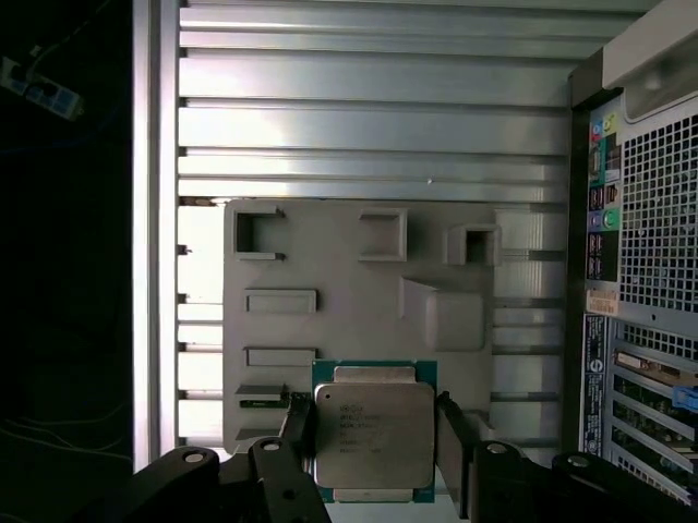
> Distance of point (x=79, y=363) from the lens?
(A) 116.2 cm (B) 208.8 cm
(A) 116.2 cm
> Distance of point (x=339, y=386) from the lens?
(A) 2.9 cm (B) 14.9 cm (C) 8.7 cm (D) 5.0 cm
(B) 14.9 cm
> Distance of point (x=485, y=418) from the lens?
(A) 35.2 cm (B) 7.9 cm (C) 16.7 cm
(A) 35.2 cm
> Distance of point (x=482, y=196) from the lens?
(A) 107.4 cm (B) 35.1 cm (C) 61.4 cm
(B) 35.1 cm
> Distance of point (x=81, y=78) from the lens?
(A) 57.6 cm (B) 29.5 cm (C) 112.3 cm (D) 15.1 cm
(C) 112.3 cm
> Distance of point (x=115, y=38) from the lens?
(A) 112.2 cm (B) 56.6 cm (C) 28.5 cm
(A) 112.2 cm
